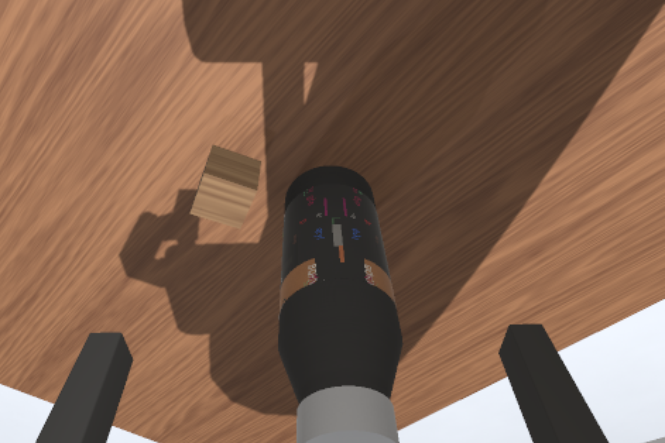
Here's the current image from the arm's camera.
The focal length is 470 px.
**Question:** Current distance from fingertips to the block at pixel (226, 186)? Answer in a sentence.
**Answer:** The straight-line distance between the gripper tips and the block at pixel (226, 186) is 9.8 centimetres.

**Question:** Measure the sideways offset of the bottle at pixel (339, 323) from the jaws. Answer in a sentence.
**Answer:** With respect to the gripper tips, the lateral displacement of the bottle at pixel (339, 323) is 0.9 centimetres right.

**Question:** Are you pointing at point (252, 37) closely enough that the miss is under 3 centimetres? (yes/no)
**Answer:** no

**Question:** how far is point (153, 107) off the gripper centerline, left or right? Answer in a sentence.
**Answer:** Seen from the wrist camera, point (153, 107) is offset from the fingertips by 6.7 centimetres left.

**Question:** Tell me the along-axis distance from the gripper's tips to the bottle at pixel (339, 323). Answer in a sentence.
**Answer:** The bottle at pixel (339, 323) lies ahead of the gripper tips, along the gripper axis, by 2.4 centimetres.

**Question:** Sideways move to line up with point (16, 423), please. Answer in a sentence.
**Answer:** The lateral shift required before the jaws line up with point (16, 423) is 22.3 centimetres left.

